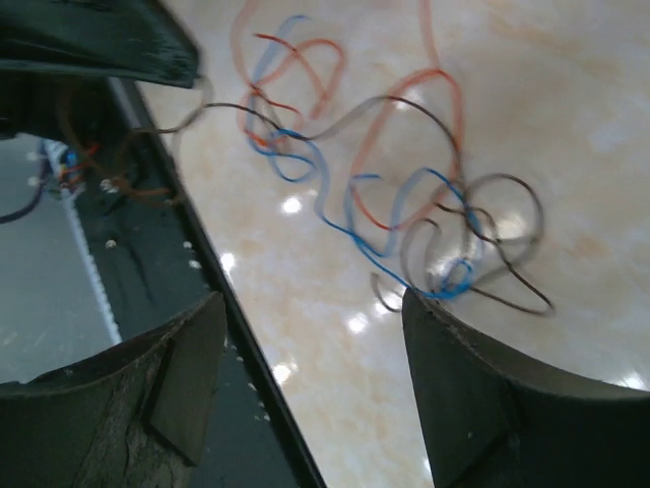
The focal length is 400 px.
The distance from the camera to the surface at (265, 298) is 11.4 in.
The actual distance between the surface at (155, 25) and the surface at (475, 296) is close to 7.7 in.
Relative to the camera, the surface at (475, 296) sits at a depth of 8.7 in.
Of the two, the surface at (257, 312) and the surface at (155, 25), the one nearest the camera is the surface at (155, 25).
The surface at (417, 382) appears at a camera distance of 5.0 in.
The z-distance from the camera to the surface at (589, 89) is 7.8 in.
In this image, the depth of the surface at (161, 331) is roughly 4.0 in.
